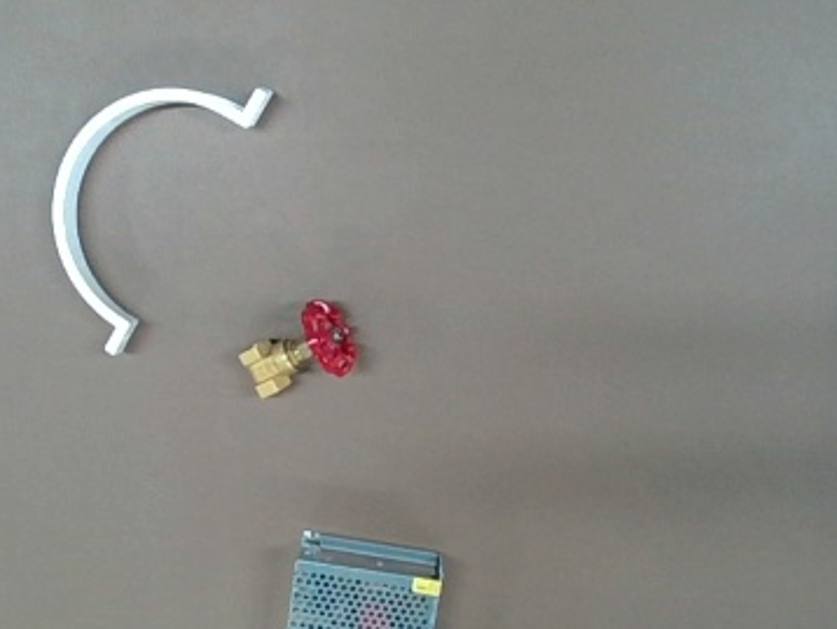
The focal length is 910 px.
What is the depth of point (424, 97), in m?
0.58
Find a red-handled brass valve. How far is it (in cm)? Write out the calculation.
Position in the image: (272, 361)
Opposite edges: (253, 375), (349, 327)
Size in pixels = sqrt((349 - 253)**2 + (375 - 327)**2) = 107 px
Actual size ~ 7.1 cm
Distance from the camera = focal length * actual size / size in pixels = 910 * 7.1 / 107 = 60.4 cm
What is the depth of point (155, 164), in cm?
59.8
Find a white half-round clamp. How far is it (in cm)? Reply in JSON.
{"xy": [169, 97], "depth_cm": 56.7}
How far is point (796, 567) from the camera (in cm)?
62.7
